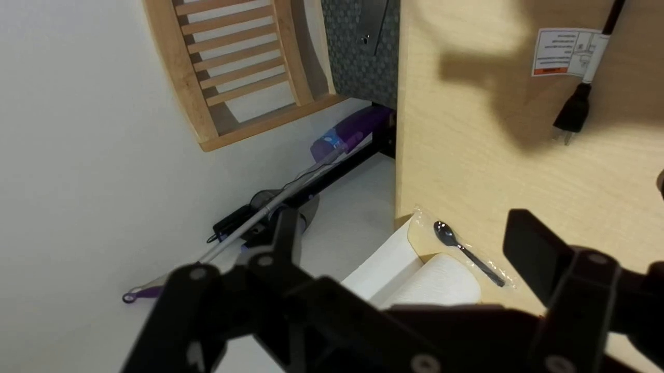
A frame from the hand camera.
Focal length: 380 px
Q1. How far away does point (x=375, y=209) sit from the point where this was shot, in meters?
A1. 1.334 m from the camera.

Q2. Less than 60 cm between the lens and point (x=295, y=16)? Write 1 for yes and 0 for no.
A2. 0

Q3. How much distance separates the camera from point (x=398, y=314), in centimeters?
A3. Around 9.4 cm.

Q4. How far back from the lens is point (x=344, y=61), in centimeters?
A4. I'd say 102.4 cm.

